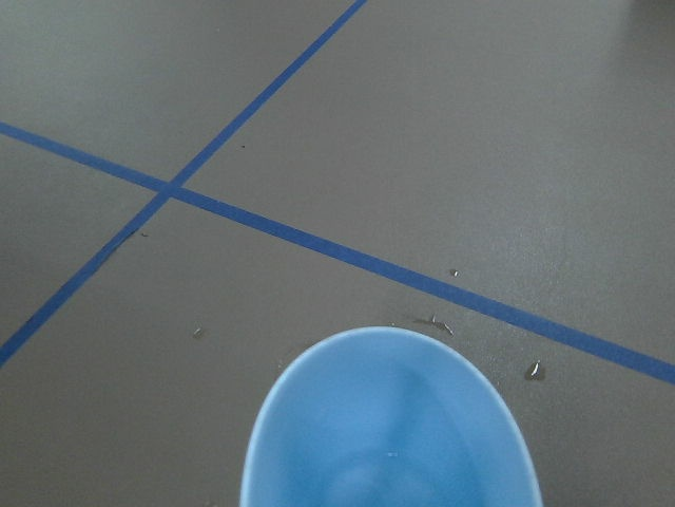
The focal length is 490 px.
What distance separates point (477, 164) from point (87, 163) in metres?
0.270

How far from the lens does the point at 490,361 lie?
0.232 m

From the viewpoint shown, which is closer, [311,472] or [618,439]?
[311,472]

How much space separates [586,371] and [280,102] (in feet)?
0.903

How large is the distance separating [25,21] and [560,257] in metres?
0.547

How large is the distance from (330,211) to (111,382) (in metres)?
0.151

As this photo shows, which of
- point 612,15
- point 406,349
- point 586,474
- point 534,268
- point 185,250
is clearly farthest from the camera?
point 612,15

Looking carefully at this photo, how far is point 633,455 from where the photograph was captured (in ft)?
0.662

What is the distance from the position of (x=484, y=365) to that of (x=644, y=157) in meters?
0.187

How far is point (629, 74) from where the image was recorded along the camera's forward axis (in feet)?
1.197

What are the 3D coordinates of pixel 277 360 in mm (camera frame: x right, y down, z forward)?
(-29, 54, 240)

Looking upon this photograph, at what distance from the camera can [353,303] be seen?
0.257m

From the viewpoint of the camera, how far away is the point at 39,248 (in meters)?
0.297

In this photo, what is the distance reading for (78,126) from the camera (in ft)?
1.223

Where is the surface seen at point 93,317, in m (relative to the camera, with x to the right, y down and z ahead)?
(-0.132, 0.036, 0.263)

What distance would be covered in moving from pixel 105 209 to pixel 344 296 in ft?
0.558

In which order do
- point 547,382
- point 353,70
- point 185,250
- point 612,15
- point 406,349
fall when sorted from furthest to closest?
point 612,15
point 353,70
point 185,250
point 547,382
point 406,349

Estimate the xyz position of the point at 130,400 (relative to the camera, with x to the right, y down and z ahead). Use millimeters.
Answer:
(-99, 71, 232)

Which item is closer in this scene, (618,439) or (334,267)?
(618,439)

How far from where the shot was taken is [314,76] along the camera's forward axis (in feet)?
1.284

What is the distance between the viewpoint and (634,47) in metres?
0.387

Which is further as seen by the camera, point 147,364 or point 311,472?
point 147,364

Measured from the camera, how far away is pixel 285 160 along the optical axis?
0.332 metres
